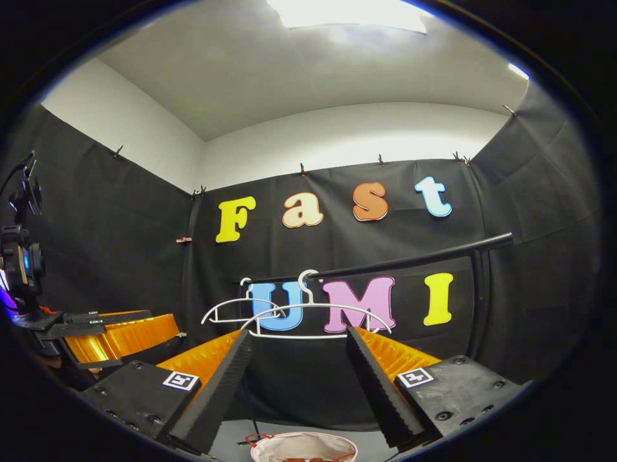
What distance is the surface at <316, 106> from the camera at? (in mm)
2042 mm
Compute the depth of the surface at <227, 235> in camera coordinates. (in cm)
119.3 cm
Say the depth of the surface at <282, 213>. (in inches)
46.9 in
